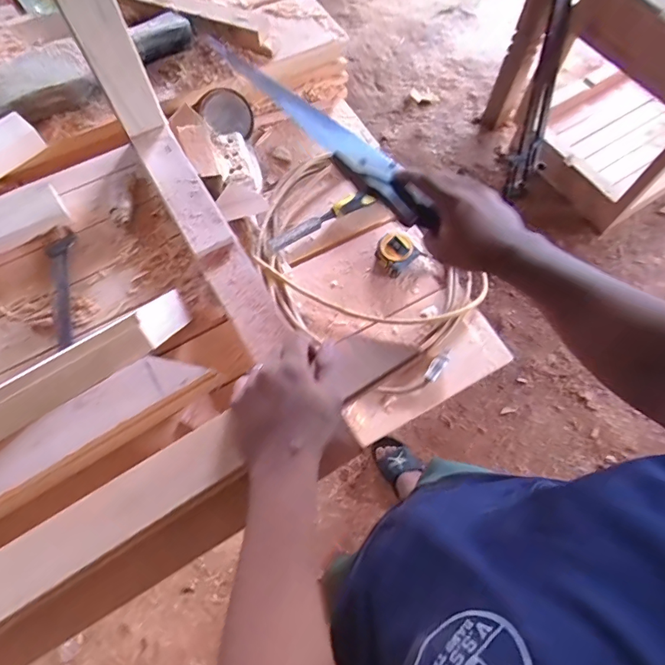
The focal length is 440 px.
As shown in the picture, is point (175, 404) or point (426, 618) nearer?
point (426, 618)

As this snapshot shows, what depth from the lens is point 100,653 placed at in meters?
1.231

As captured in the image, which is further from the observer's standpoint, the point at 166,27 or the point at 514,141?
the point at 514,141

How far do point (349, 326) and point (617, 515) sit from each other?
1.547ft

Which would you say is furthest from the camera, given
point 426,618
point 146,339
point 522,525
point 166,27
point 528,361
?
point 528,361

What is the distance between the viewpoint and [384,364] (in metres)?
0.461

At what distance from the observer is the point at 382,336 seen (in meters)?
0.683

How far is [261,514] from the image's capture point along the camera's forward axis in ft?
1.192

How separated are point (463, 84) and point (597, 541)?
2.564 meters

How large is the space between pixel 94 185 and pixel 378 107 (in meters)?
1.899

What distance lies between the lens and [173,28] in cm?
75.8

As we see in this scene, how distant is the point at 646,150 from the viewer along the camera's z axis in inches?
75.35

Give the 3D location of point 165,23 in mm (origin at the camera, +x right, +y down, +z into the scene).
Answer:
(-288, -532, 757)

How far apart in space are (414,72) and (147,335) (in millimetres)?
2353

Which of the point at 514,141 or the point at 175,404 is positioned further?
the point at 514,141

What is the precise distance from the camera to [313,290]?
0.705m

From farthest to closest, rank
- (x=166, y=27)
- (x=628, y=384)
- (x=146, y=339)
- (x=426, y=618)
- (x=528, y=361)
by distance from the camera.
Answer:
1. (x=528, y=361)
2. (x=166, y=27)
3. (x=146, y=339)
4. (x=628, y=384)
5. (x=426, y=618)

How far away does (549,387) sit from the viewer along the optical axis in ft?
5.215

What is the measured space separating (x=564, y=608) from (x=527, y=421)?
146.7 centimetres

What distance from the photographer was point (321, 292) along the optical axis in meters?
0.706

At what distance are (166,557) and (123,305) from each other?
318 millimetres

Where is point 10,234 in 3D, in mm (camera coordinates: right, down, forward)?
(-453, -138, 618)

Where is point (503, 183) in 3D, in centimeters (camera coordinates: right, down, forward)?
(69.8, -60.9, 179.1)
